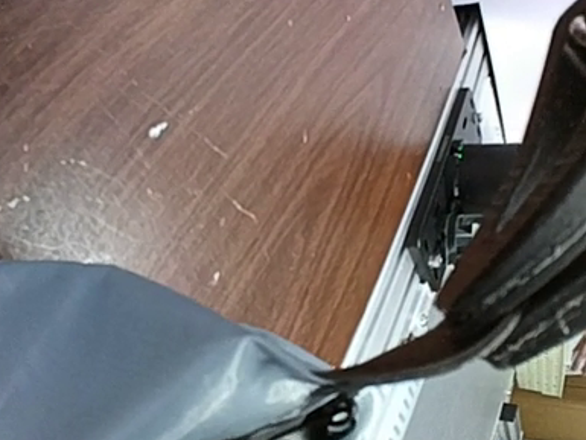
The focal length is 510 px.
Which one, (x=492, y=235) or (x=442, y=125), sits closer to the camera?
(x=492, y=235)

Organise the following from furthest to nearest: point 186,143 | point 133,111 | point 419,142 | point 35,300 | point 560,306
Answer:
1. point 419,142
2. point 186,143
3. point 133,111
4. point 35,300
5. point 560,306

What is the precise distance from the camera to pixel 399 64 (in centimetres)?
35.1

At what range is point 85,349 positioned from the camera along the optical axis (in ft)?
0.304

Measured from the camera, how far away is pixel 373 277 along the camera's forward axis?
0.326 meters

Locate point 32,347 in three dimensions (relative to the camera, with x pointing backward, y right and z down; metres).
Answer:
(-0.097, -0.055, 0.027)

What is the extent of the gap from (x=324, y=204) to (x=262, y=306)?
0.070 metres

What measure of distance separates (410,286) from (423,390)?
98 mm

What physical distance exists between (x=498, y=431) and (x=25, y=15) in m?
0.800

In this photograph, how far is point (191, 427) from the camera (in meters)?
0.079

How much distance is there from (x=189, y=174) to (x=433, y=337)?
5.23 inches

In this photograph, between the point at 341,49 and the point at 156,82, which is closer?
the point at 156,82

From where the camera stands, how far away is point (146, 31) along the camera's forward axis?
170mm

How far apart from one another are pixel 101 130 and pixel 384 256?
0.225 m

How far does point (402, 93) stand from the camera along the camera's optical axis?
0.356 m

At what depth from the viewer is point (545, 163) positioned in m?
0.087

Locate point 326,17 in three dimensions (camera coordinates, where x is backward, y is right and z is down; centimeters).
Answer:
(-26.9, 1.8, -11.2)

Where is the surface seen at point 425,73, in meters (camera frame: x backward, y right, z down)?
(-0.397, 0.108, -0.119)

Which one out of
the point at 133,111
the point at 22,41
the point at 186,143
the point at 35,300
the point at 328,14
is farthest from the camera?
the point at 328,14

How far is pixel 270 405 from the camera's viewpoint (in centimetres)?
8.5

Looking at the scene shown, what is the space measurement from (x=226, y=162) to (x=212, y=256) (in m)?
0.039

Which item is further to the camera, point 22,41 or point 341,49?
point 341,49

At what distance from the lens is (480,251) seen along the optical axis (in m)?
0.078
